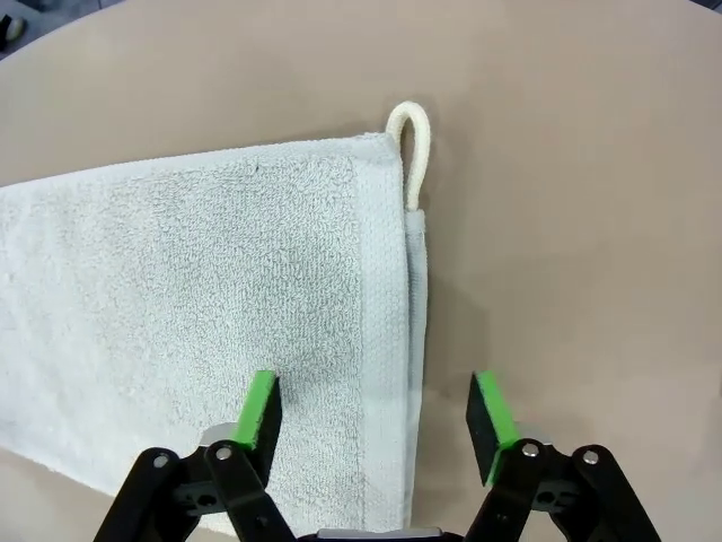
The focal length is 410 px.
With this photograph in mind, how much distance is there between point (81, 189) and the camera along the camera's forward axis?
0.161m

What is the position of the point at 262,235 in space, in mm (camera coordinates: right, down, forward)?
(-38, -16, 149)

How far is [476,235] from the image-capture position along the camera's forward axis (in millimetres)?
141

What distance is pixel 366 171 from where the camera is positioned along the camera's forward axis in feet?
0.445

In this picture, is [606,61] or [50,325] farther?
[50,325]

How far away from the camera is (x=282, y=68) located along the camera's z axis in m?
0.137

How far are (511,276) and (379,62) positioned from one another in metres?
0.090

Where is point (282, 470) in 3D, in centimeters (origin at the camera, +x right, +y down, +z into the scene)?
(-3.8, 9.0, 17.7)

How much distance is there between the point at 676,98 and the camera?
115 millimetres

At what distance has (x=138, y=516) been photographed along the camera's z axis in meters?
0.069

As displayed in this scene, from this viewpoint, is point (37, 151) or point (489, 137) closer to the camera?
point (489, 137)

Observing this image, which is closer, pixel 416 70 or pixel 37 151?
pixel 416 70

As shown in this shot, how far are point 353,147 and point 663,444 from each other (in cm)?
19.2

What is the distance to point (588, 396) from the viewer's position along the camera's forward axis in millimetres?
147

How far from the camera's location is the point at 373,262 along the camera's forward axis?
0.143 metres

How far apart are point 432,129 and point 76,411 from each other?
0.246 meters
